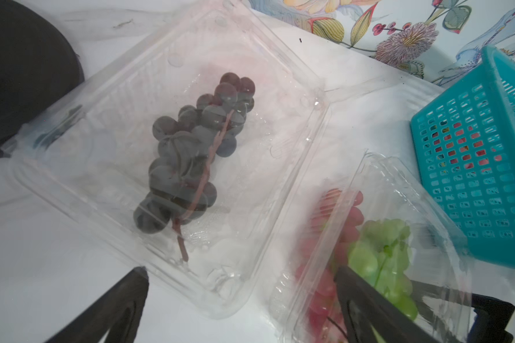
Question: How far is the container at pixel (84, 153) from where the fingertips are? (Unit: cm)
Answer: 14.1

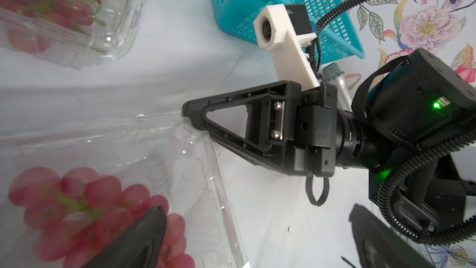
Question: How far is the container at pixel (153, 151) from where the fingertips are? (Unit: cm)
Answer: 12.0

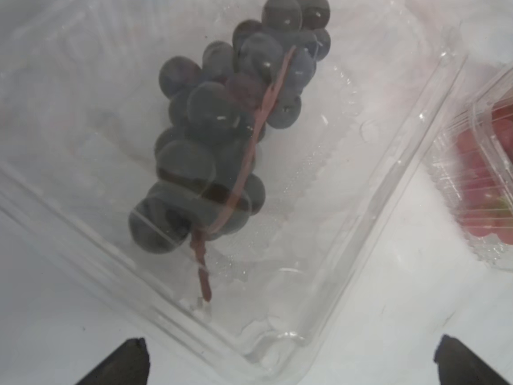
Question: How far is the container at pixel (40, 100) from where the fingertips are? (Unit: cm)
Answer: 14.7

